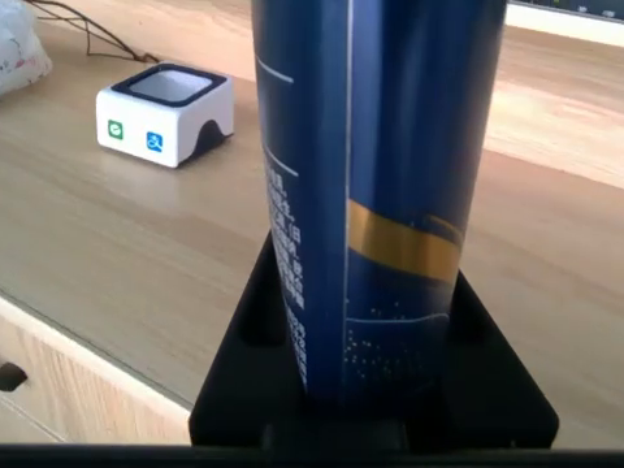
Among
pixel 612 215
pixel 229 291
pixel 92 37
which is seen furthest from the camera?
pixel 92 37

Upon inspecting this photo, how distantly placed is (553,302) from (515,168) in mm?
232

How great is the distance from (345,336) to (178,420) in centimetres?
20.3

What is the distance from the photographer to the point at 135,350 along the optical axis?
24.9 cm

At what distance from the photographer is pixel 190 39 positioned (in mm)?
701

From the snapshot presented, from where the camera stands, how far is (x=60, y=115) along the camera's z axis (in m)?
0.49

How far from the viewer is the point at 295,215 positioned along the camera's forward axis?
2.30 inches

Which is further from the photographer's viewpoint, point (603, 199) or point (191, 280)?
point (603, 199)

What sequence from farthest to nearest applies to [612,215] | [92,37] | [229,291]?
[92,37] → [612,215] → [229,291]

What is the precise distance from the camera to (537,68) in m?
0.46

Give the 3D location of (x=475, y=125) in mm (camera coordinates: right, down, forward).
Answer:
(20, -14, 53)

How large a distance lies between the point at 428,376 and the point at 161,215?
0.32m

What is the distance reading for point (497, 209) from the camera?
416 mm

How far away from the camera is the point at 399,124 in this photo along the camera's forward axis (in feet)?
0.16

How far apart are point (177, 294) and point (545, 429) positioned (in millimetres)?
257

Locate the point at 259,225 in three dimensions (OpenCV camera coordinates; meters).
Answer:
(-0.044, -0.007, 0.359)

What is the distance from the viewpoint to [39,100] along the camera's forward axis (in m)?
0.51

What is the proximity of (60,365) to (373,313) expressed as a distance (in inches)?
10.87

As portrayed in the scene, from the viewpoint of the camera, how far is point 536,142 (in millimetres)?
499

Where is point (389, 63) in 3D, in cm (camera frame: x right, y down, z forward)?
(0.8, -1.8, 4.5)

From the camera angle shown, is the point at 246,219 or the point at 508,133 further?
the point at 508,133

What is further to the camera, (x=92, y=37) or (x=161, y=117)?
(x=92, y=37)

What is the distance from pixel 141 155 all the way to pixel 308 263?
1.300ft
